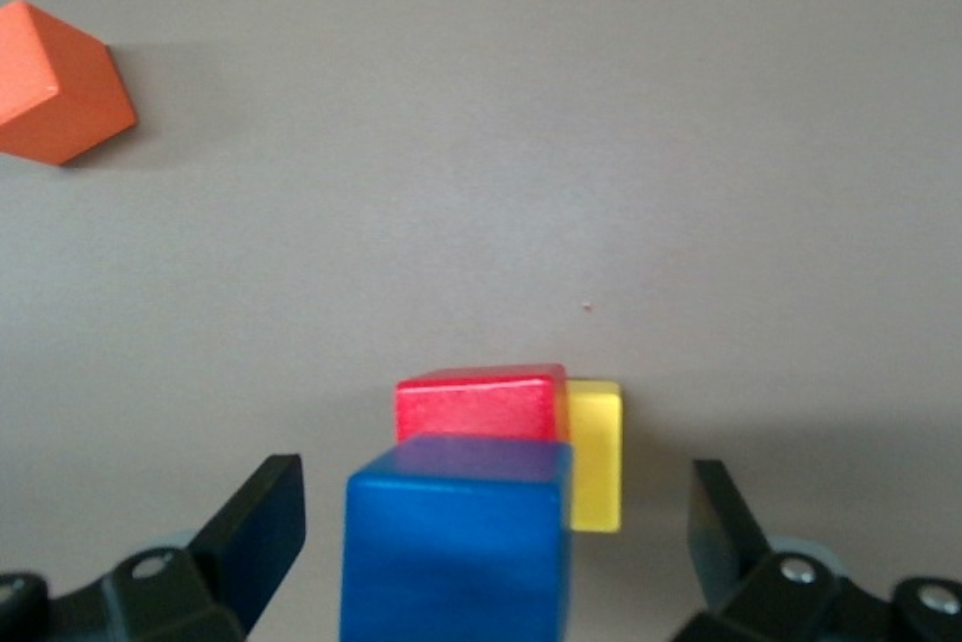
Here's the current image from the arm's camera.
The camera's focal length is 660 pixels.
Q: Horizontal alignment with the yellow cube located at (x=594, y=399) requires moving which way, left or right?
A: Right.
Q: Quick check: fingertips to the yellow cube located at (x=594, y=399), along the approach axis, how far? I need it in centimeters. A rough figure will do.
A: ~8 cm.
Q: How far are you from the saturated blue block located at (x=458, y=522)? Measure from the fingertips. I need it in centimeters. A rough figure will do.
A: ~3 cm.
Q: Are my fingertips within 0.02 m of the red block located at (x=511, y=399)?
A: No.
